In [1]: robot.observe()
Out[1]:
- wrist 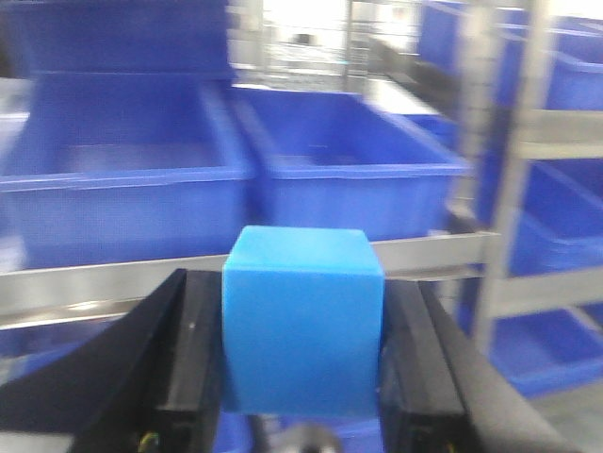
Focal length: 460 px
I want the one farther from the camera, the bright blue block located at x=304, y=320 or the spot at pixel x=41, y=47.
The spot at pixel x=41, y=47.

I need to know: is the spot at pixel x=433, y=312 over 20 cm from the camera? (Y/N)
N.

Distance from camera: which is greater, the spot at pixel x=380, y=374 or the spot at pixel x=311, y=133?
The spot at pixel x=311, y=133.

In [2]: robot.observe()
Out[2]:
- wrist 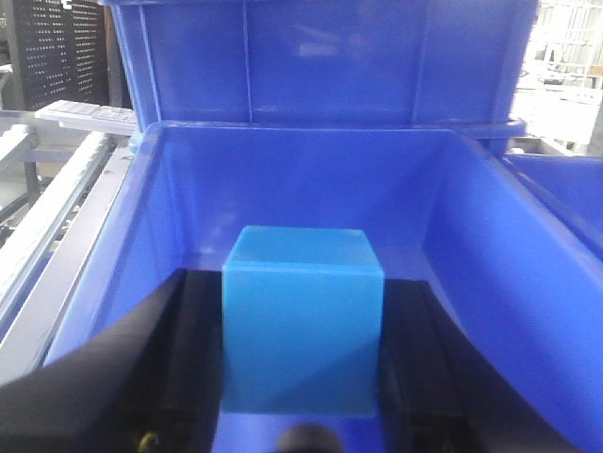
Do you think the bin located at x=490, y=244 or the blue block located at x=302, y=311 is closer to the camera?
The blue block.

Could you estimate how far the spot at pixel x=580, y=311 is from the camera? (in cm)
Approximately 32.0 cm.

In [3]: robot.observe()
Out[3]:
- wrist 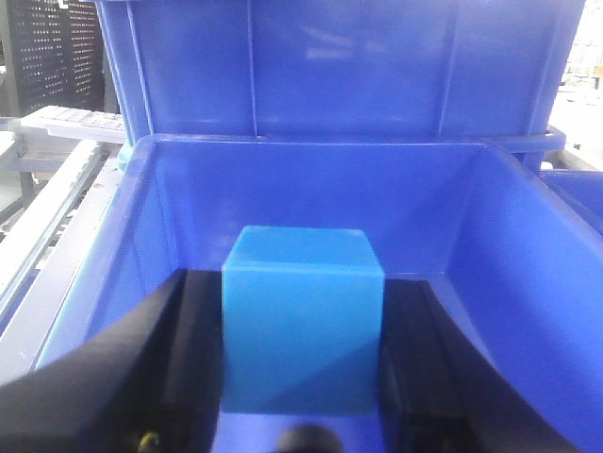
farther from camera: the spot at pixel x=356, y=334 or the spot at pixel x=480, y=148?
The spot at pixel x=480, y=148.

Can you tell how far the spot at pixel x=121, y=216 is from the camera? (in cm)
Approximately 33.9 cm.

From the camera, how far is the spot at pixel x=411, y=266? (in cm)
Approximately 52.8 cm.

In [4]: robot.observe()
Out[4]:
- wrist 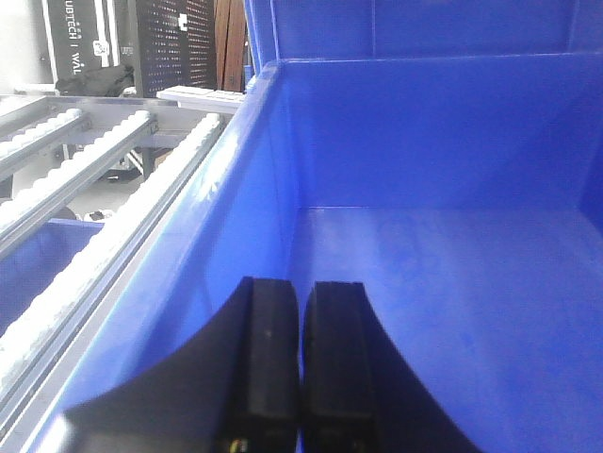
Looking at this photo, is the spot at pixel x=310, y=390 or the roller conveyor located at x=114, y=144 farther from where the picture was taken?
The roller conveyor located at x=114, y=144.

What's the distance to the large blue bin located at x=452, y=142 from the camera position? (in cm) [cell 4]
Approximately 47.9 cm.

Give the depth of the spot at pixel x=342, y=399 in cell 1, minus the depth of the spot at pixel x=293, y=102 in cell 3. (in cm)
-35.8 cm.

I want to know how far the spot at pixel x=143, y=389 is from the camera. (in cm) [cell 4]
Approximately 7.1 cm.

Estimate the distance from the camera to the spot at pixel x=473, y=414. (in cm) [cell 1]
Approximately 7.2 cm.

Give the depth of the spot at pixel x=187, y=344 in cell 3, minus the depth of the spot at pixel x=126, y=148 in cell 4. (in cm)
-88.3 cm.

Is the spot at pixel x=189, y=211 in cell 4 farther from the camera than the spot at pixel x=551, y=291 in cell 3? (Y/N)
N.

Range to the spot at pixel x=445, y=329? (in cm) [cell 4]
Approximately 36.9 cm.

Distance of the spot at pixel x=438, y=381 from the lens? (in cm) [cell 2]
Approximately 7.8 cm.

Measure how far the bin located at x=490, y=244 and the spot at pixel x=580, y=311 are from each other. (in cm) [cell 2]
Approximately 12.4 cm.

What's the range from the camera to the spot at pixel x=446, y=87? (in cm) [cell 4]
Approximately 45.6 cm.

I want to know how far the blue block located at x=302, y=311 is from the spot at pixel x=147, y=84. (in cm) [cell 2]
Approximately 48.7 cm.

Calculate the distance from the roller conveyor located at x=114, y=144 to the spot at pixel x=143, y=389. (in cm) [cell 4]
Approximately 91.4 cm.

